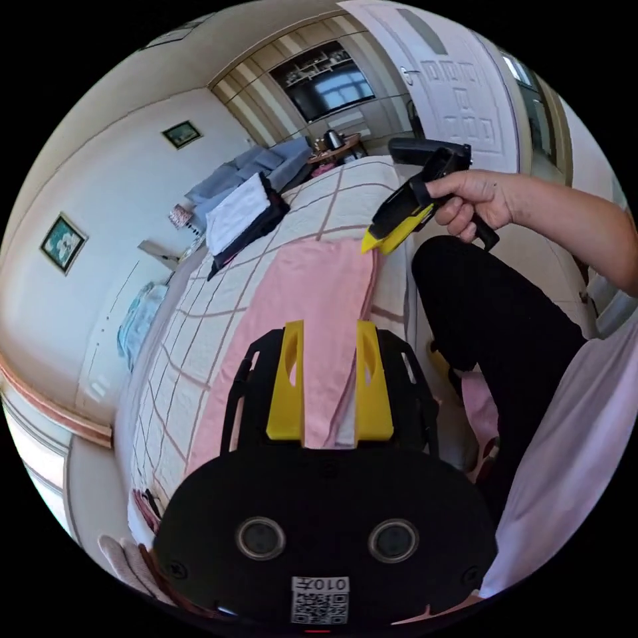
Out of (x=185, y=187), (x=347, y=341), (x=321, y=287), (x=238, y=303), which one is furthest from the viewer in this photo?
(x=185, y=187)

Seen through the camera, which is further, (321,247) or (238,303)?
(238,303)

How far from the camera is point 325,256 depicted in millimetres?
351

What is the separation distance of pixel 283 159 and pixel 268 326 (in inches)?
129.68

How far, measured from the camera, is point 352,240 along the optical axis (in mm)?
337

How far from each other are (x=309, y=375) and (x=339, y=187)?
0.547m

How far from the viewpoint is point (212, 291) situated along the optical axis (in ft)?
1.999

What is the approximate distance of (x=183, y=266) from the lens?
50.91 inches

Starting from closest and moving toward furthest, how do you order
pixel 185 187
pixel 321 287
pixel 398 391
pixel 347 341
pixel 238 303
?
1. pixel 398 391
2. pixel 347 341
3. pixel 321 287
4. pixel 238 303
5. pixel 185 187

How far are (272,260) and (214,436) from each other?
0.426 meters

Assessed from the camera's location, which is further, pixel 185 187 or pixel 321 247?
pixel 185 187

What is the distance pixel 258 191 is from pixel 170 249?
2.017m

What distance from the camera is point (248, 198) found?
1.844 ft

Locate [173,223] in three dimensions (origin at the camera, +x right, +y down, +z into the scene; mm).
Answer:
(-1757, -1207, 1600)

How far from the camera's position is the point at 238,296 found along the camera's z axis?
47.5cm

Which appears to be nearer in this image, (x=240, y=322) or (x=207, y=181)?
(x=240, y=322)

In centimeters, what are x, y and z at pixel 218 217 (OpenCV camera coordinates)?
(-42.1, -43.8, 61.9)

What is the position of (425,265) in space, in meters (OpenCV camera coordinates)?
(0.203, -0.116, 0.319)

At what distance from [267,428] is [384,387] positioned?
0.052 m

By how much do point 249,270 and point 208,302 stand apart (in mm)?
213

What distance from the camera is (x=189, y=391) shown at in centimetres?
40.6

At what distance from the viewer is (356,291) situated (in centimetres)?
29.1

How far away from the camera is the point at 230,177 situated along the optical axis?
6.121ft
